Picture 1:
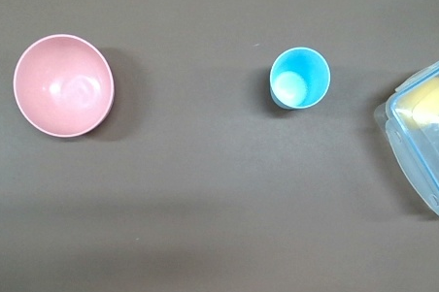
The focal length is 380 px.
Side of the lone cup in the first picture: right.
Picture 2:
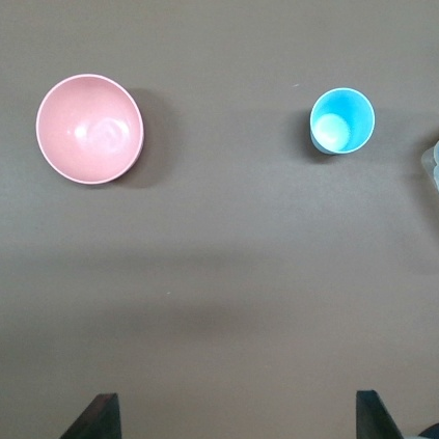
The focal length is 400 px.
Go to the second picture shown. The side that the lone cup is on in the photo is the right.
